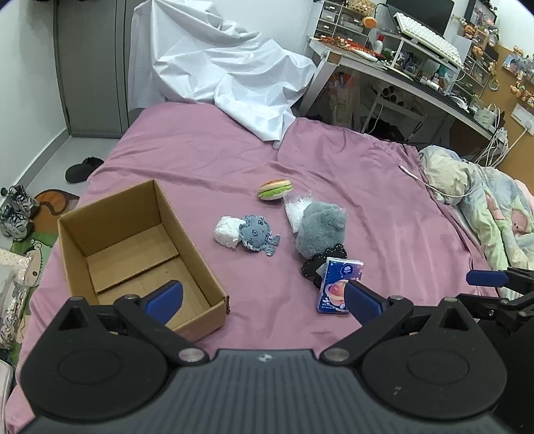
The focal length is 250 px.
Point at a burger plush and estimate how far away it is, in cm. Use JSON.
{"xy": [274, 189], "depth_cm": 41.8}
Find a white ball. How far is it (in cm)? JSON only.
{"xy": [228, 230], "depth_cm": 36.1}
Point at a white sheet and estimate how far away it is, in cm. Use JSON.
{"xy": [227, 73], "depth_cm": 69.0}
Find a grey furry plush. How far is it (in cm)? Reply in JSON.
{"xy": [320, 230], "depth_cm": 32.5}
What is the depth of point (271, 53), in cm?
71.1
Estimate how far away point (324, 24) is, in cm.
70.3
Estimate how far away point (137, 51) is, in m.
0.594
